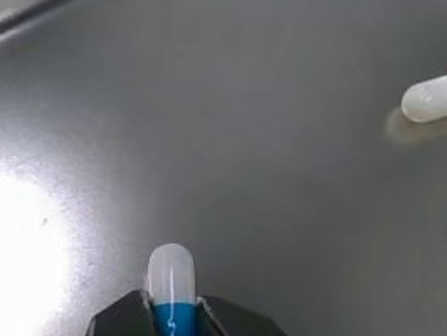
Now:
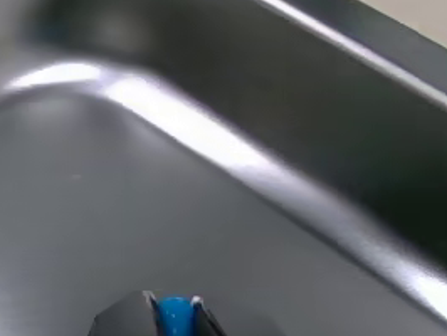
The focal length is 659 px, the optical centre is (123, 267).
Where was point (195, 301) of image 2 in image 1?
on the gripper
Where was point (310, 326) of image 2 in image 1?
out of view
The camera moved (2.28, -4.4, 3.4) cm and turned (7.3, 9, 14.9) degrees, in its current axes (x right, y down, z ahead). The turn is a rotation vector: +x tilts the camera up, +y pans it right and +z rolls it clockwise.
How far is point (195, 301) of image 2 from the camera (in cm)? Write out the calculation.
Same point in image 1: it moves with the camera, so can't triangulate
Depth by eye ~ 10.6 cm
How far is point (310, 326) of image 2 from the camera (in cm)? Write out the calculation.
Same point in image 1: out of view, so can't triangulate
Depth by eye ~ 11.1 cm
